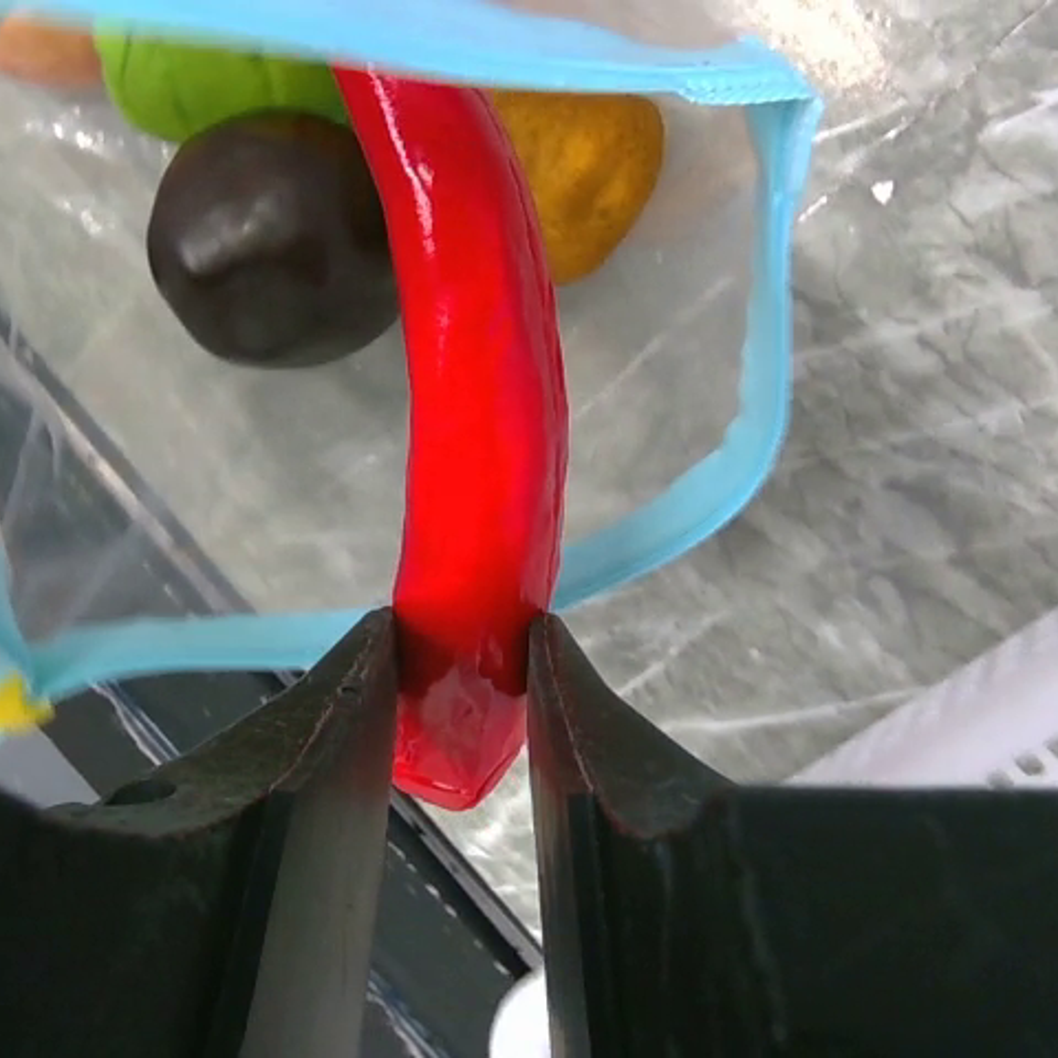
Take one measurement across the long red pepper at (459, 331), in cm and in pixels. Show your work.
Real span ≈ 11.4 cm
Endpoints: (439, 85), (496, 784)
Apparent span = sqrt((496 - 439)^2 + (784 - 85)^2) = 701 px
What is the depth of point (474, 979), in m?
0.35
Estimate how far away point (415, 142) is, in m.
0.11
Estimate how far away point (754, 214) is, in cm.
23.1
